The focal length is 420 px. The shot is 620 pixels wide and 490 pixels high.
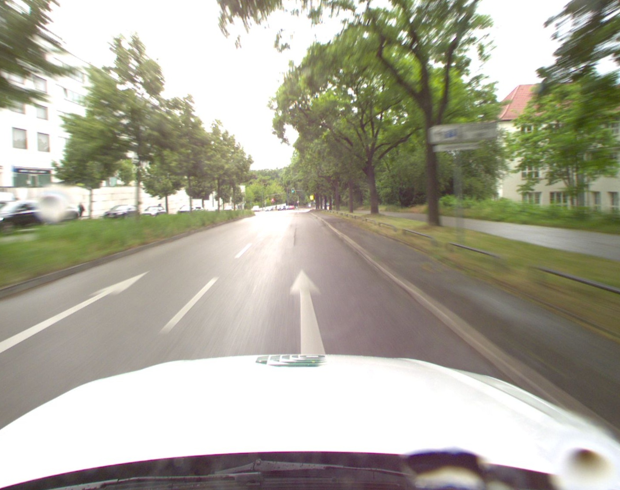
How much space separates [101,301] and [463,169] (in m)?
29.6

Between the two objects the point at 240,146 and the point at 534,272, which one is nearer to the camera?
the point at 534,272

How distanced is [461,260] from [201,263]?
18.7ft

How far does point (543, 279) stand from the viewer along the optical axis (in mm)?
6502

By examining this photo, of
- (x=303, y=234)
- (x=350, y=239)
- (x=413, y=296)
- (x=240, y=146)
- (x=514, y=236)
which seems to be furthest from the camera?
(x=240, y=146)

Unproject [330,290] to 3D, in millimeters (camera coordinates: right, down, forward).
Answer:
(307, 710, 7144)

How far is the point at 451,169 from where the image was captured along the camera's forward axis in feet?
102

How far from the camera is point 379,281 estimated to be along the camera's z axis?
7637 millimetres

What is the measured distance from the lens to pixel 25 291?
7150 mm

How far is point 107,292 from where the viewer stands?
23.1 feet

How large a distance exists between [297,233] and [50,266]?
1023 cm

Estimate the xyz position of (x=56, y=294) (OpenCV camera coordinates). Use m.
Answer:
(-4.22, 0.80, 6.91)

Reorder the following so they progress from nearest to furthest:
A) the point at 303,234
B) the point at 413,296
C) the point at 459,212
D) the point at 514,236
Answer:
the point at 413,296, the point at 514,236, the point at 303,234, the point at 459,212

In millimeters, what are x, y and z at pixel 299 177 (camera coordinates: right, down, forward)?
(-1624, -9388, 58590)

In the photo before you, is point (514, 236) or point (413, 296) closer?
point (413, 296)

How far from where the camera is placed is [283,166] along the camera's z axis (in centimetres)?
6039

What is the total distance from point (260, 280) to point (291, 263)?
5.71 feet

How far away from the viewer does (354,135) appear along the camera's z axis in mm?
27320

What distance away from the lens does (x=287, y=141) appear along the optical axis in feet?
77.1

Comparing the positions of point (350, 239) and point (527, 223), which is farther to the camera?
point (527, 223)

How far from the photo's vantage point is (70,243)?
10987 mm

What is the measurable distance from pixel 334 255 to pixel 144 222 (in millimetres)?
8176

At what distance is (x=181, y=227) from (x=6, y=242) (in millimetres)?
10356
